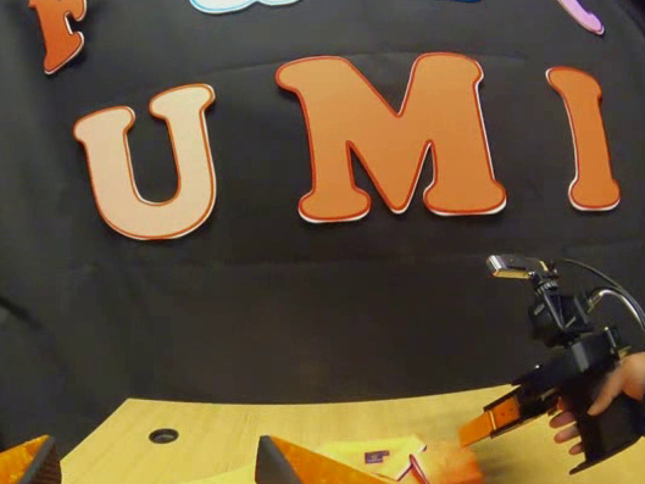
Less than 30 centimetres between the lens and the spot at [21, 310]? nope
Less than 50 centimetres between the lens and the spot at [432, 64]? nope
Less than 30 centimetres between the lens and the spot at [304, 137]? nope
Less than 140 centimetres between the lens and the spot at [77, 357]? yep
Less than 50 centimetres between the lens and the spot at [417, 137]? nope
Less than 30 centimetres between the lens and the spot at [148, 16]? nope
